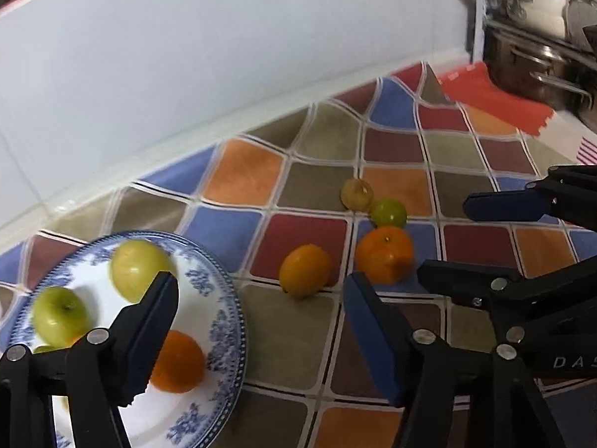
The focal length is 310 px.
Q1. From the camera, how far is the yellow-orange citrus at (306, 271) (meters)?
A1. 0.194 m

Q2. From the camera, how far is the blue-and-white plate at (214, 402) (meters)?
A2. 0.147 m

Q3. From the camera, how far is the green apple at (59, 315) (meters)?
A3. 0.173 m

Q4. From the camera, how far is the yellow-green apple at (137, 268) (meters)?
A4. 0.196 m

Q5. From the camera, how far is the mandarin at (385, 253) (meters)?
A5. 0.184 m

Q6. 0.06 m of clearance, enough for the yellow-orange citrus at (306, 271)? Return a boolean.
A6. True

